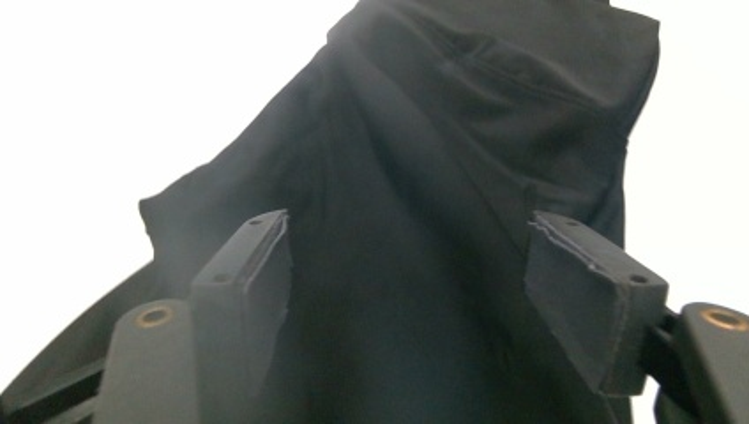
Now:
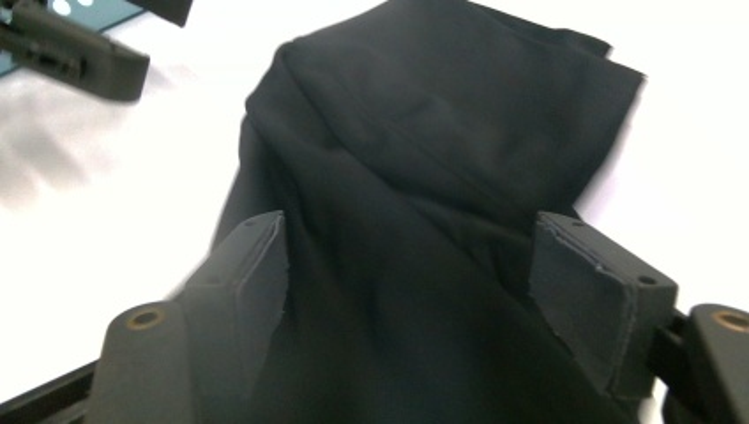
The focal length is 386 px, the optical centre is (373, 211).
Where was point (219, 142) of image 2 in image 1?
out of view
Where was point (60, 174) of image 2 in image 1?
out of view
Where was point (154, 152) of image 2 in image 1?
out of view
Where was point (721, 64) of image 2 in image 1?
out of view
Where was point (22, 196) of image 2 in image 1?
out of view
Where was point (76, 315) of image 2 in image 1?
out of view
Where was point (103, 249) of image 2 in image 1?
out of view
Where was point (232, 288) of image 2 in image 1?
on the gripper
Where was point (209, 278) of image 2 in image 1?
on the gripper
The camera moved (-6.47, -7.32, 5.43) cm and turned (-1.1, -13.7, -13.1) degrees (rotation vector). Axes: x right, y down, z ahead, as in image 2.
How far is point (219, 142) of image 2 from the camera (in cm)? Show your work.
Match in image 1: out of view, so can't triangulate
Depth by eye ≈ 20.3 cm
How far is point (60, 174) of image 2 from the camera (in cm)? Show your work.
Match in image 1: out of view, so can't triangulate
Depth by eye ≈ 20.0 cm
